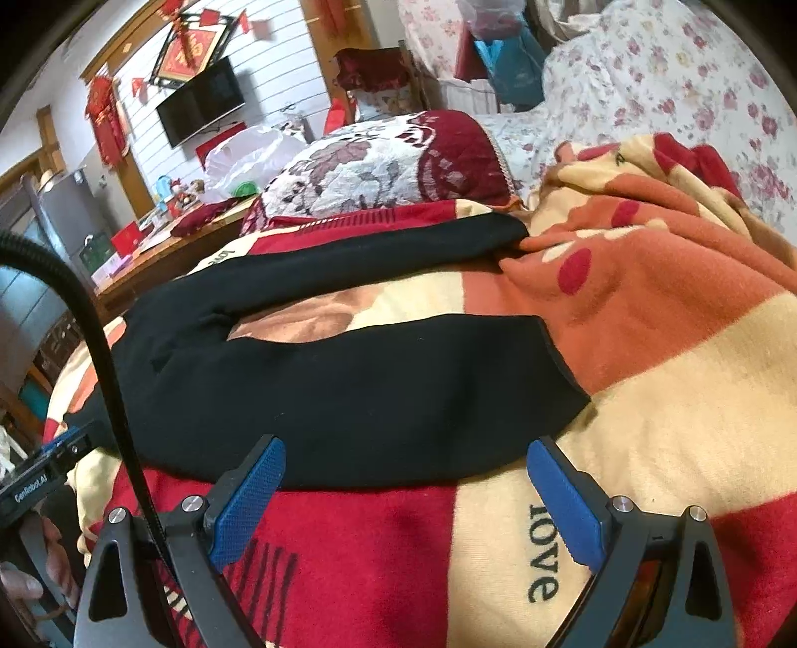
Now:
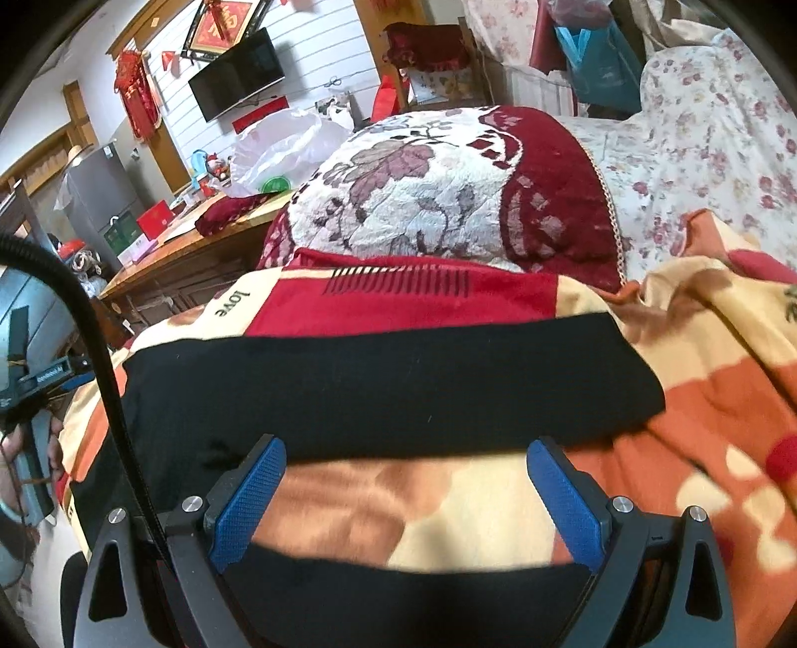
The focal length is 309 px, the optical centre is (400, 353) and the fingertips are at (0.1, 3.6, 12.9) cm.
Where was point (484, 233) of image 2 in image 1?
[407, 189]
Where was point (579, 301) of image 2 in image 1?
[471, 211]
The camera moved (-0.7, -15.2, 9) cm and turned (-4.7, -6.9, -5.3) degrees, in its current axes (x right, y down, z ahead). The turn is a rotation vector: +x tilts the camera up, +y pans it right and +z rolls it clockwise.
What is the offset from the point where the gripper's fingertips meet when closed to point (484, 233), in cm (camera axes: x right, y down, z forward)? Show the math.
In image 1: (407, 189)
Lens distortion: too large to triangulate
Depth by eye ≈ 31.5 cm
Right of the camera ≈ 9.4 cm
Down from the camera ≈ -13.4 cm
From the fingertips = (right, down, depth) - fingertips = (9.4, -13.4, 31.5) - (0.1, 3.6, 12.9) = (9.3, -17.0, 18.6) cm
If I closed now, would that point be between the fingertips? no
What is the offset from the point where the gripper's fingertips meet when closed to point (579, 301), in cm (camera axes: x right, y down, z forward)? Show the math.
In image 1: (471, 211)
Lens distortion: too large to triangulate
Depth by eye ≈ 23.4 cm
Right of the camera ≈ 15.6 cm
Down from the camera ≈ -4.5 cm
From the fingertips = (right, down, depth) - fingertips = (15.6, -4.5, 23.4) - (0.1, 3.6, 12.9) = (15.5, -8.1, 10.5) cm
If I closed now, would that point be between the fingertips? no
